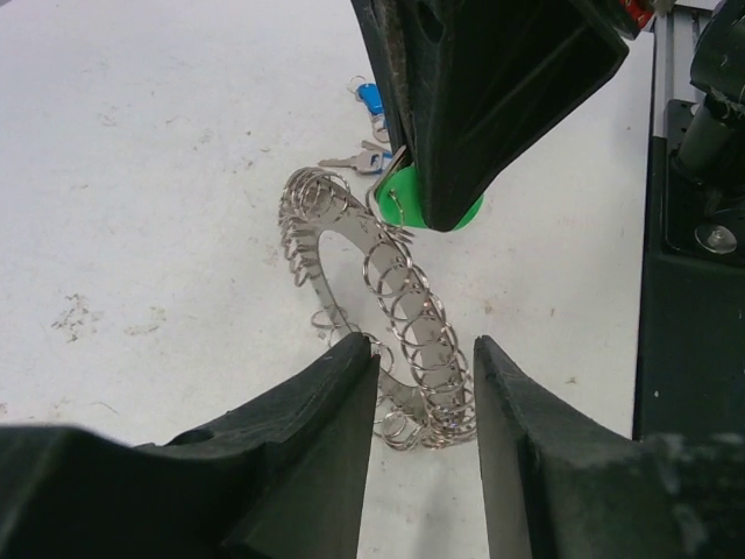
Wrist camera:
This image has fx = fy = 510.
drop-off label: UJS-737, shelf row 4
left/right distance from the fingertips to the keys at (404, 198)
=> left: 0.7 cm
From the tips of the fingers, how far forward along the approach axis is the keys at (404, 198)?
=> 4.6 cm
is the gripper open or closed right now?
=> Open
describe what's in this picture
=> Black gripper fingers are over a scuffed white surface with a metal ring lined with wire loops, some keys and a green round thing partly hidden behind a black part.
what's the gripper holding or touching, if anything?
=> Nothing that I can clearly see
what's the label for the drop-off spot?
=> The drop-off label is UJS-737.
